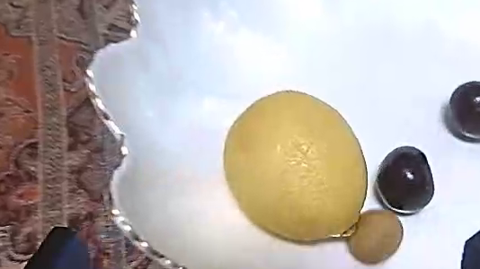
I'm wondering whether the yellow fruit near <294, 164> is less wide than 0.1 metres. Yes.
Find the depth of the small round tan fruit near <374, 240>. Tell me briefly. Depth: 0.22 metres.
How far off is the yellow fruit near <294, 164> from the small round tan fruit near <374, 240>? Tell me briefly. My estimate is 0.05 metres.
